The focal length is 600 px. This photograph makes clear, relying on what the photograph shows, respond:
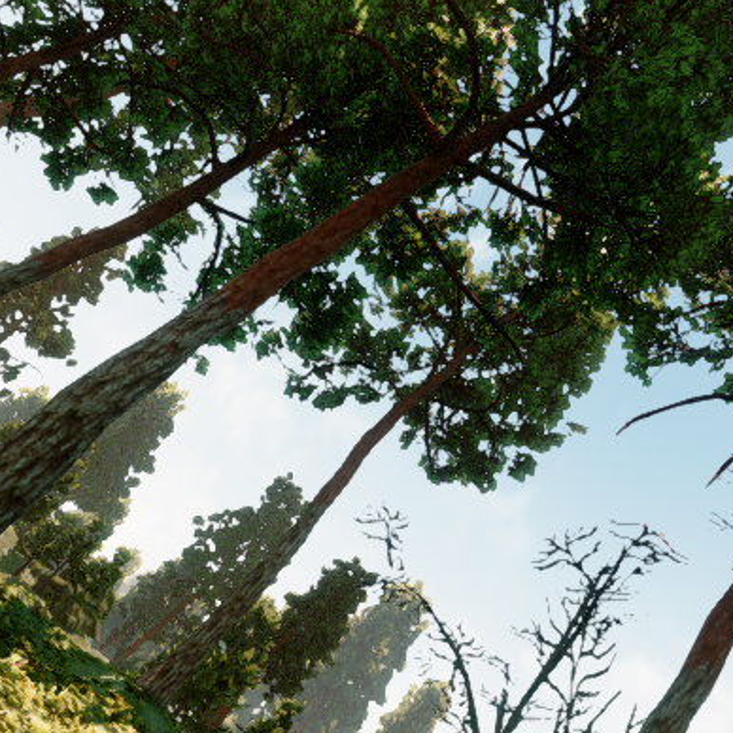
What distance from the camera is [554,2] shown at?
577 inches

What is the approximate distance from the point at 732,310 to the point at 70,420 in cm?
1394

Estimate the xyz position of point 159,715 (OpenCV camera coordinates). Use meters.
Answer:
(-5.52, 9.31, 14.79)

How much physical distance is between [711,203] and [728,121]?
435cm

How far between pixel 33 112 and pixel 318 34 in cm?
2691

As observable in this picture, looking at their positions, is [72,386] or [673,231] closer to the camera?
[72,386]

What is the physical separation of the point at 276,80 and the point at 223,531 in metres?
57.3

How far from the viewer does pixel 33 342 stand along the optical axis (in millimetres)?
53793

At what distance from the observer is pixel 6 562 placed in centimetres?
4387

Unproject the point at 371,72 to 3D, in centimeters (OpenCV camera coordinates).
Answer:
(12, -747, 1732)

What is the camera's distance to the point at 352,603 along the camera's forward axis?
2114 inches

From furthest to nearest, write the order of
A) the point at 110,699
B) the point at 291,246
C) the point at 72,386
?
the point at 110,699, the point at 291,246, the point at 72,386

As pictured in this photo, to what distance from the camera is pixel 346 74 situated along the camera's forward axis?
18559 mm

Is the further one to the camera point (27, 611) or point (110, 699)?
point (27, 611)

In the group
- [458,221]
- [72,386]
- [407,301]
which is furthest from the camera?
[407,301]

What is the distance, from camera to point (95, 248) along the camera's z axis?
682 inches

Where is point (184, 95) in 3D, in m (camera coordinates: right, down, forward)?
(-5.42, -7.79, 19.47)

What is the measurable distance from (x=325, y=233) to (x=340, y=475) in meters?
10.7

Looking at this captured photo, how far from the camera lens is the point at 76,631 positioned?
4179 centimetres

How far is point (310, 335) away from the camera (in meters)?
15.3

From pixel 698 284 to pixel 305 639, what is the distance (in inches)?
1802

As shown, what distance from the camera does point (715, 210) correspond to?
1244 cm

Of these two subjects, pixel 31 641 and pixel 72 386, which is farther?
pixel 31 641
